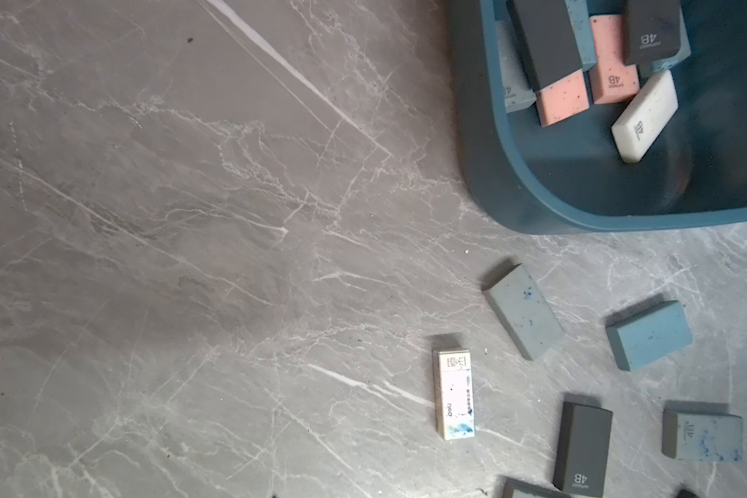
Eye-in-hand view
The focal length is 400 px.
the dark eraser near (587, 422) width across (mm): 27
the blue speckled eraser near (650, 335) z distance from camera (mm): 229
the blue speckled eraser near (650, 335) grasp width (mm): 27
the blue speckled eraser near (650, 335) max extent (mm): 48
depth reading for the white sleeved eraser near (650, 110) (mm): 225
